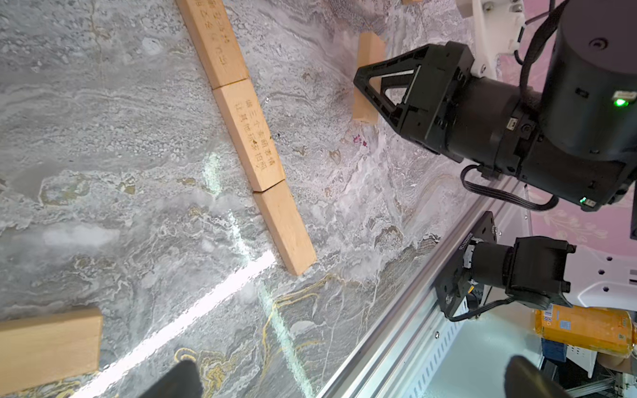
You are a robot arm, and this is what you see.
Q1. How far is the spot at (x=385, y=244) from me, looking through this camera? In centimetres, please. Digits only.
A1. 36.6

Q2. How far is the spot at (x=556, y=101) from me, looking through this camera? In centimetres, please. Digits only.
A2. 14.0

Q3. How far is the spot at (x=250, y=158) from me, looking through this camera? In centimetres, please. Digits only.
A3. 24.0

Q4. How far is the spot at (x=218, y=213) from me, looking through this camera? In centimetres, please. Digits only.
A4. 24.2

